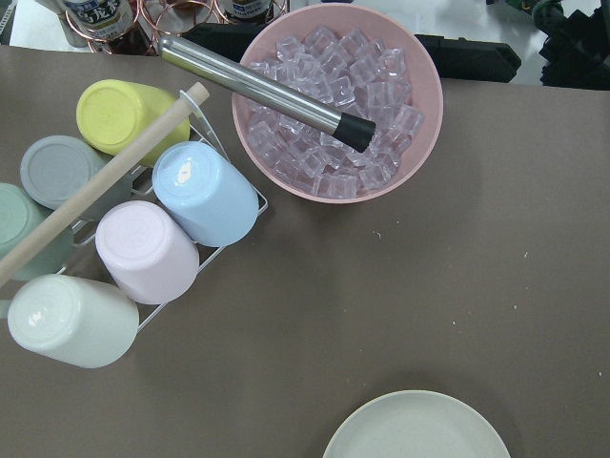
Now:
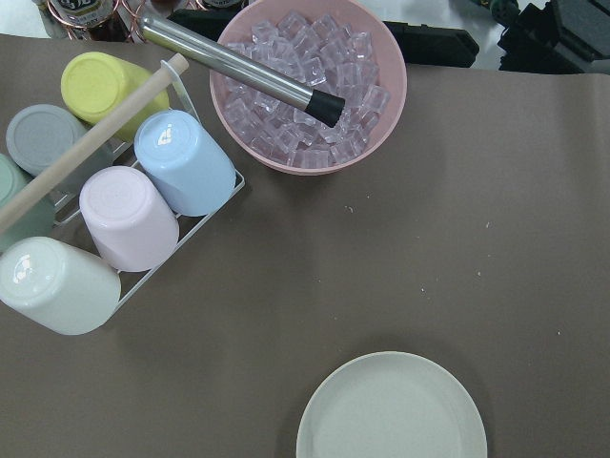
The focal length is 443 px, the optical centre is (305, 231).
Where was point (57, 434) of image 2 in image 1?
out of view
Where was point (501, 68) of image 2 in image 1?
[544, 80]
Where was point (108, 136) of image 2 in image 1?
[123, 173]
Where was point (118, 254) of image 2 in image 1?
[136, 290]
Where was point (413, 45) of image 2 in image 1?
[449, 60]
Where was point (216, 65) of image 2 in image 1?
[239, 88]
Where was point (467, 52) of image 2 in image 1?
[508, 66]
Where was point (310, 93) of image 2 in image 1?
[338, 117]
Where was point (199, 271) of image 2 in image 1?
[219, 297]
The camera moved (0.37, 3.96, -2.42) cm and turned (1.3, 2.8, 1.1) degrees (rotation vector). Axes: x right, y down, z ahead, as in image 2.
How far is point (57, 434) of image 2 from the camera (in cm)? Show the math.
In image 1: out of view, so can't triangulate
Estimated depth ≈ 45.9 cm
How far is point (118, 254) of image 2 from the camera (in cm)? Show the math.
In image 1: (136, 290)
Lens distortion: small
Corrected for the turn = (136, 290) rotated by (-1.3, -2.8, -1.1) degrees = (111, 305)
Disparity in y = 305 - 254 = 51 px
Pixels from centre = 305 - 231 = 74 px
Depth = (focal length · move down - pixels from centre · move ahead) / disparity = (443 · 3.96 - 74 · (-2.42)) / 51 = (1754.28 - (-179.08)) / 51 = 1933.36 / 51 = 37.9 cm
